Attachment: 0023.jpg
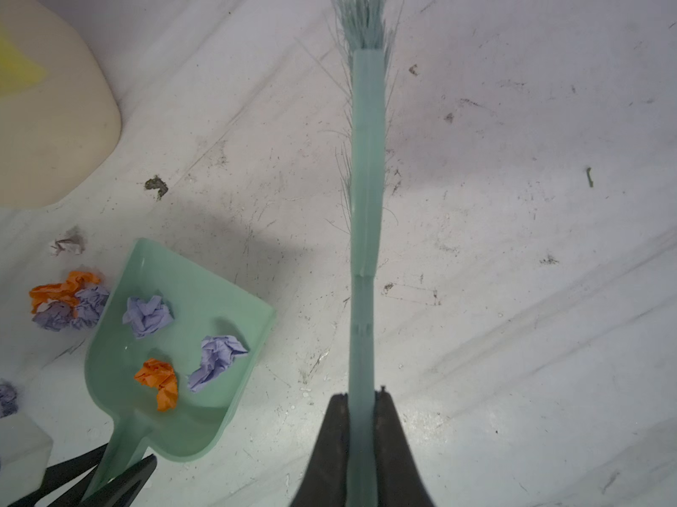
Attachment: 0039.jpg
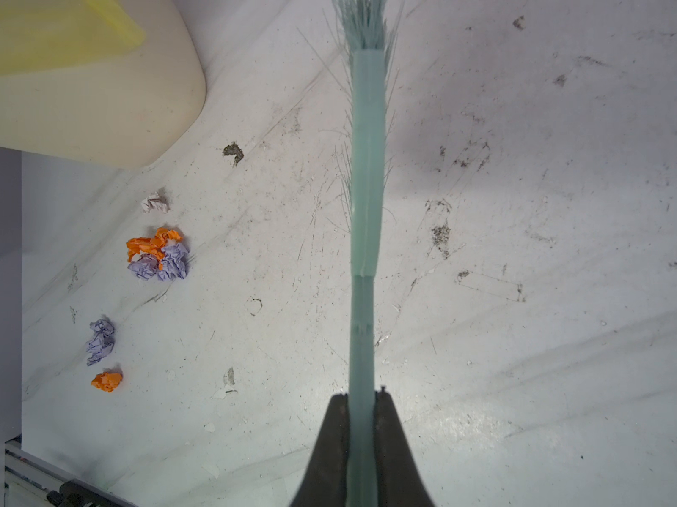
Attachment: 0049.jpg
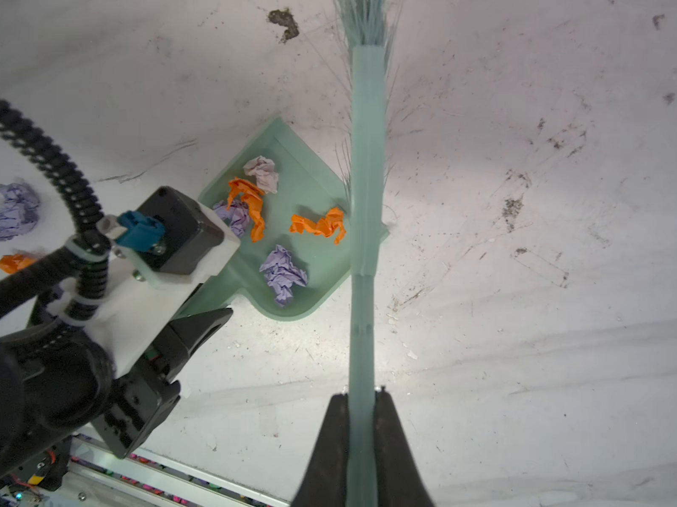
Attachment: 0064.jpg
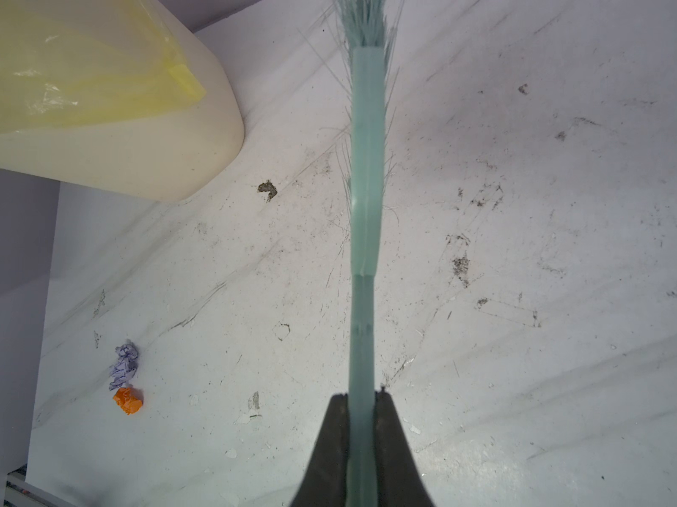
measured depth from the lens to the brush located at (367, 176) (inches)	3.3
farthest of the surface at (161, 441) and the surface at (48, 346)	surface at (48, 346)
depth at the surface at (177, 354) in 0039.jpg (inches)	15.2
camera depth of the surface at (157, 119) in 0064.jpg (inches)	11.9
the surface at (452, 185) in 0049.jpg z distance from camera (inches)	9.6
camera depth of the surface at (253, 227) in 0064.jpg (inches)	15.1
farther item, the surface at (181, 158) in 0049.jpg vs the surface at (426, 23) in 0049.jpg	surface at (181, 158) in 0049.jpg
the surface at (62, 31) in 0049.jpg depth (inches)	11.7
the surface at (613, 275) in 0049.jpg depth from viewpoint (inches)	8.9
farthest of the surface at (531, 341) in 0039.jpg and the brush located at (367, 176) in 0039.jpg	surface at (531, 341) in 0039.jpg
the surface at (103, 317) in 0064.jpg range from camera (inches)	19.9
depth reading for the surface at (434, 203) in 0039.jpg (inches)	9.6
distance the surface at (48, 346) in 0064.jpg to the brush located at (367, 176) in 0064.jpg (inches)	29.7
